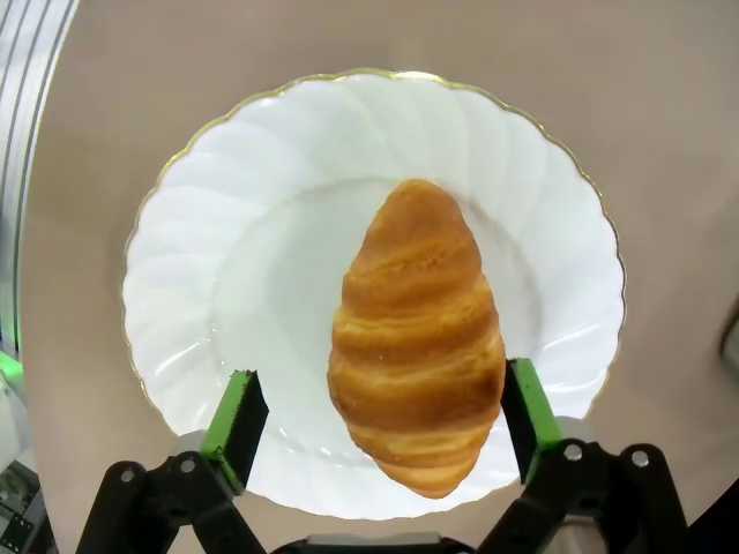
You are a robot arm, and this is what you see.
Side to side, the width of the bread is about 63 mm.
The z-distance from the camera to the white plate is 155 mm.
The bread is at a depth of 136 mm.
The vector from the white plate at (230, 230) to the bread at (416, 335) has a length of 81 mm.
